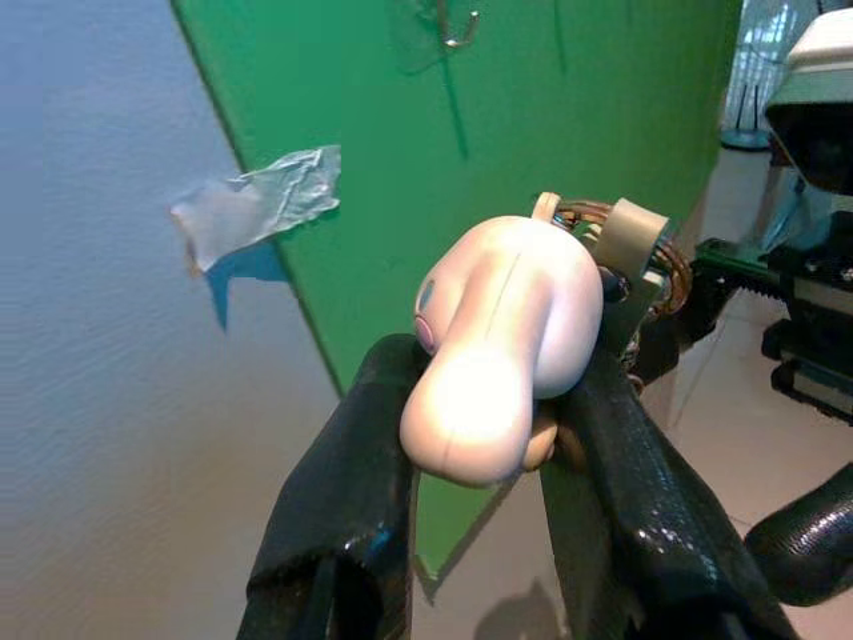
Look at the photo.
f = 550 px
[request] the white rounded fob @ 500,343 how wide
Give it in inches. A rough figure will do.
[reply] I'd put it at 1 inch.
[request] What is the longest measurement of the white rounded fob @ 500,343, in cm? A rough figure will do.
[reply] I make the white rounded fob @ 500,343 about 4 centimeters.
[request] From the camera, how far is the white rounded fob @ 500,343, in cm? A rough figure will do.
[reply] That's 7 centimeters.
